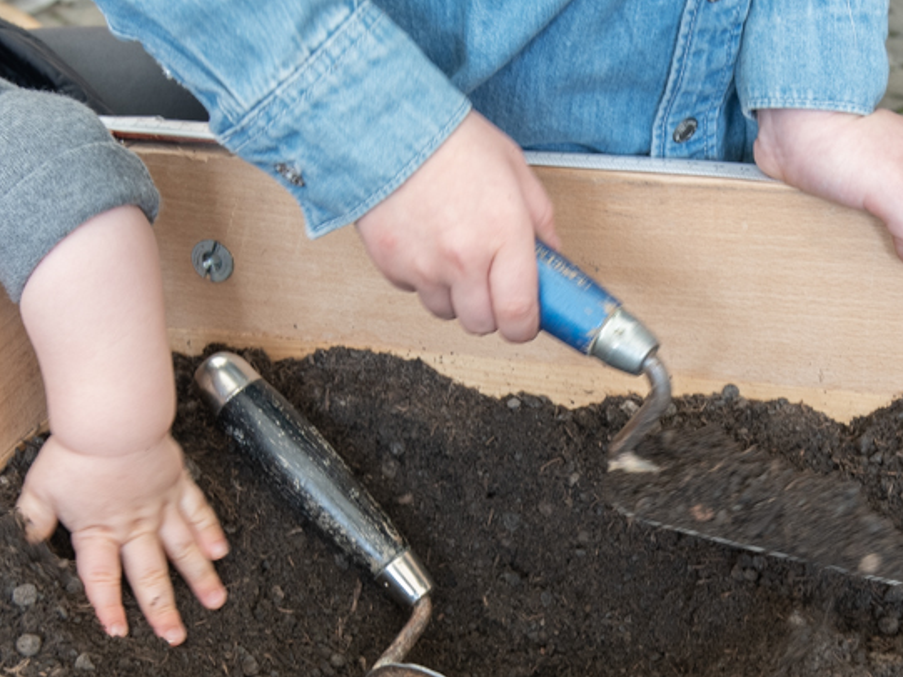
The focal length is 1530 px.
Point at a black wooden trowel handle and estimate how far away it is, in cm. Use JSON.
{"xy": [309, 474], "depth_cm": 57.4}
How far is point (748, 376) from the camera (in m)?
0.60
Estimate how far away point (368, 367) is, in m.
0.62
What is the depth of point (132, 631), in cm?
54.1
